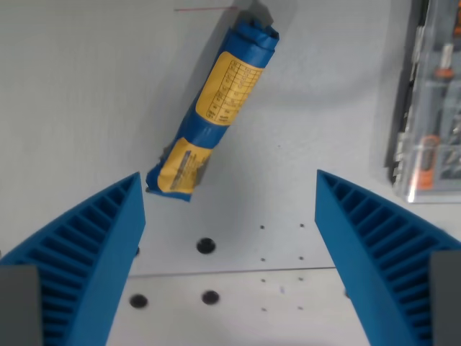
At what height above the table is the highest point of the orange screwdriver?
Its top is 1.8 cm up.

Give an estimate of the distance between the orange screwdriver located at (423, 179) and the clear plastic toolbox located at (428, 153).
~2.3 cm

